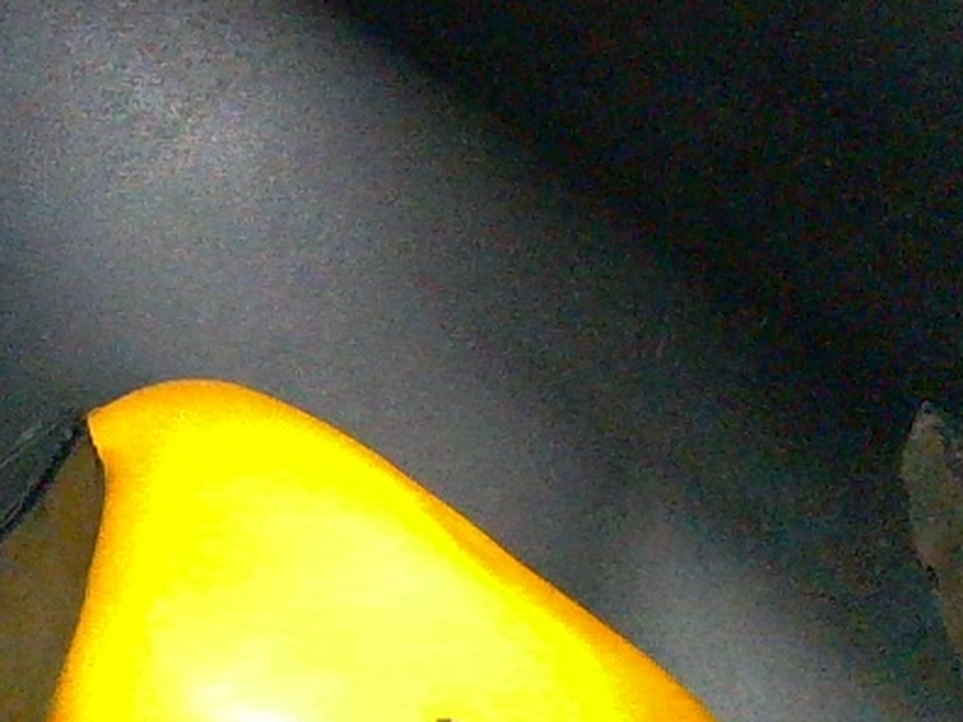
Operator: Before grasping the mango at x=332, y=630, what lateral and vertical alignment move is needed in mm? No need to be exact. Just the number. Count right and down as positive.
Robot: -14, 4
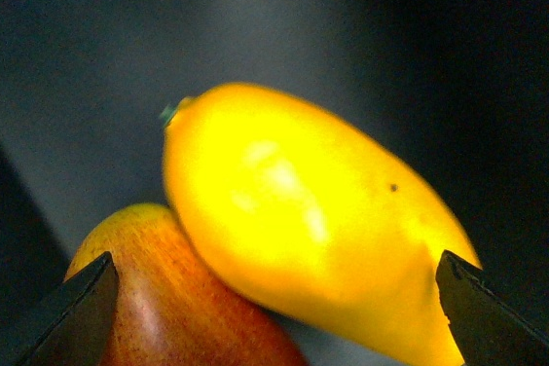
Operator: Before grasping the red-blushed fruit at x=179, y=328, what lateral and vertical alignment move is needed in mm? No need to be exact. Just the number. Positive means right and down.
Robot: -22, 10
